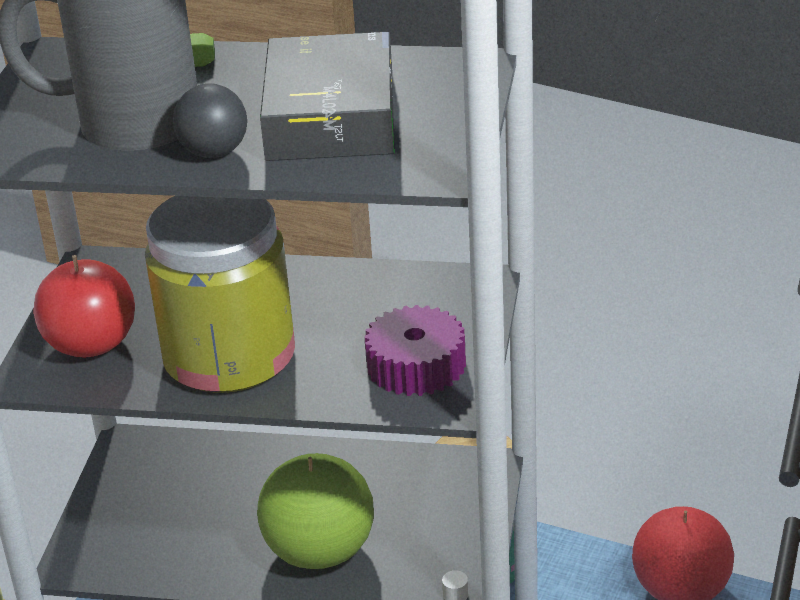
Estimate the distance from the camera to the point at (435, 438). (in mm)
2816 millimetres
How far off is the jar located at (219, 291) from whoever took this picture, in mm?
953 millimetres
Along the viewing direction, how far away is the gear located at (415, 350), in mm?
987 millimetres
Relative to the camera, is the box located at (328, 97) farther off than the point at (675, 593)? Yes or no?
no
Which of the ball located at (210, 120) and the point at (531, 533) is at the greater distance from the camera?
the point at (531, 533)
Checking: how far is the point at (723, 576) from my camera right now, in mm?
1241 millimetres
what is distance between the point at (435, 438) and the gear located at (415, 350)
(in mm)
1841 millimetres
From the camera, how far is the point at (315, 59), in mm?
946 millimetres
